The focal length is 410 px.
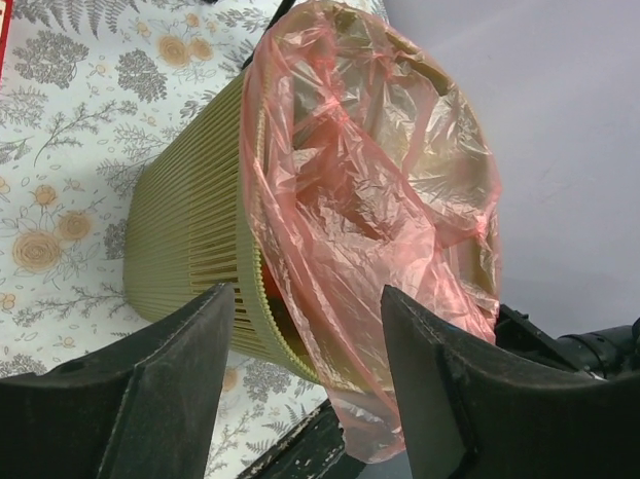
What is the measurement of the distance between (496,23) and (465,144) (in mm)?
541

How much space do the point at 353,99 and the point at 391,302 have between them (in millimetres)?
190

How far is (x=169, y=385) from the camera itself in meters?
0.081

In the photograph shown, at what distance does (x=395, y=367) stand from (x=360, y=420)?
0.396 ft

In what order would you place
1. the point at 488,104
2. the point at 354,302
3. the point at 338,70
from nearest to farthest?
1. the point at 354,302
2. the point at 338,70
3. the point at 488,104

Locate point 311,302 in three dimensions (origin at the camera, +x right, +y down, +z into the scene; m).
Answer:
(-0.005, 0.033, 0.211)

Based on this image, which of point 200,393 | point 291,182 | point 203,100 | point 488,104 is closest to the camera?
point 200,393

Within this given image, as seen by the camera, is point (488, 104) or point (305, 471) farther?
point (488, 104)

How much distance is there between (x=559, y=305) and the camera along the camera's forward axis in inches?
33.59

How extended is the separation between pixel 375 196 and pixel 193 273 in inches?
5.52

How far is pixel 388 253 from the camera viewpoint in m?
0.269

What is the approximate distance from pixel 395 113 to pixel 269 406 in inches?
16.13

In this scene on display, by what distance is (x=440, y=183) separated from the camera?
0.342m

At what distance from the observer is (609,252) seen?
0.753 meters

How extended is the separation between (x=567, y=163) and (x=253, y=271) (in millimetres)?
744

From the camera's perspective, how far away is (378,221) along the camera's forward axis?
26.9 centimetres

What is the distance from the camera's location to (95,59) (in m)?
0.435

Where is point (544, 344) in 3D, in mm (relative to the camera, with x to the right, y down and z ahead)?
(182, 86, 328)

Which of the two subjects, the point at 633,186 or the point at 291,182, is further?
the point at 633,186

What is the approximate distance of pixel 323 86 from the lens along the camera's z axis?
0.236 meters

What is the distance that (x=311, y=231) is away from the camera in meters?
0.220

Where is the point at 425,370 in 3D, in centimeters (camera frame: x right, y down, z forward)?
(2.4, 3.0, 9.1)

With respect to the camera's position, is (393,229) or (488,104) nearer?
(393,229)
